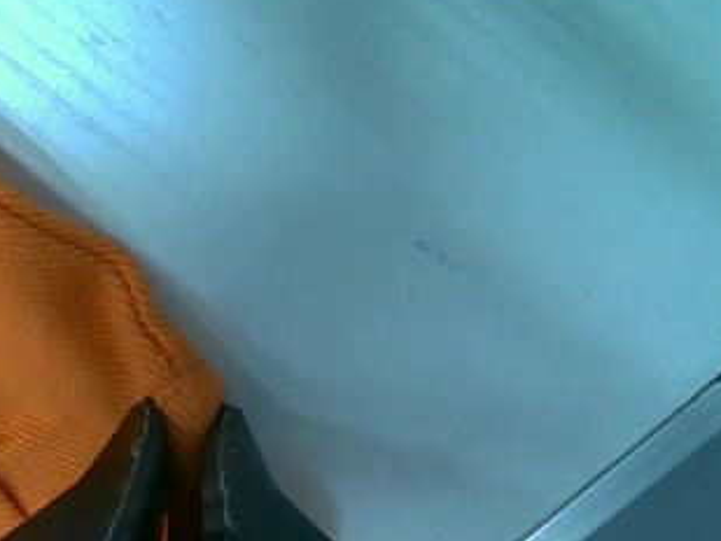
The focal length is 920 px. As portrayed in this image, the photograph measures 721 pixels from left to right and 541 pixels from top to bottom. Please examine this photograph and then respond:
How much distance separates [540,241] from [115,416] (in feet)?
0.228

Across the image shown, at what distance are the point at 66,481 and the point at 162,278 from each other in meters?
0.037

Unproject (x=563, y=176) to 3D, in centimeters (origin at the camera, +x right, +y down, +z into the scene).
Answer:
(2.8, -1.3, 13.6)

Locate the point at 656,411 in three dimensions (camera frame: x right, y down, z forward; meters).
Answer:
(0.048, 0.023, 0.156)

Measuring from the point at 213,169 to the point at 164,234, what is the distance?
13 mm

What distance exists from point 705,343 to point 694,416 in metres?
0.015

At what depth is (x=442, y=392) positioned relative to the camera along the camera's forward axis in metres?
0.151

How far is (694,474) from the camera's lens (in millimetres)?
164

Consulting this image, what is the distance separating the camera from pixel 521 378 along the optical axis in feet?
0.493

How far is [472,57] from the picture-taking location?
127 millimetres

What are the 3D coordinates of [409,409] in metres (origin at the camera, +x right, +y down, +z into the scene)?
(0.008, 0.023, 0.152)

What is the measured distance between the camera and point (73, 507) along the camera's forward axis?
9.2cm

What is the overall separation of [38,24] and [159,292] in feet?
0.141

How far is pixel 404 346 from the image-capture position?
0.146 m

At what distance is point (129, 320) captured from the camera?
5.28 inches

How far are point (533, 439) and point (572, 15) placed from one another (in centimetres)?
6.8

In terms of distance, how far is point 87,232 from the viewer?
13.0cm

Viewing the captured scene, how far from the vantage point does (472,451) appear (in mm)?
156

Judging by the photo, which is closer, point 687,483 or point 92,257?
point 92,257

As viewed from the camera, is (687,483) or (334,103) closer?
(334,103)
